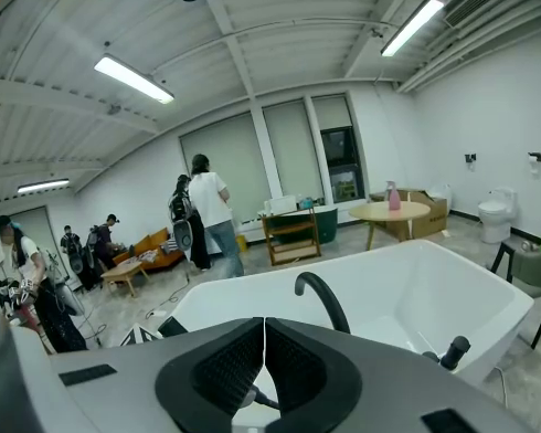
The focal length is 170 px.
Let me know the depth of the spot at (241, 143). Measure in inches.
120.9 in
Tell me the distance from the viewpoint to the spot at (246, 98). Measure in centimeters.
277.7 cm
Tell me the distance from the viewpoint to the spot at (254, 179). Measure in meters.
3.187 m
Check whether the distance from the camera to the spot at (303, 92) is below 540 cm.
Yes
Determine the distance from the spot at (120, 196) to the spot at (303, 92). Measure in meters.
4.560 m
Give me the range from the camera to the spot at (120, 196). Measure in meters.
3.232 m
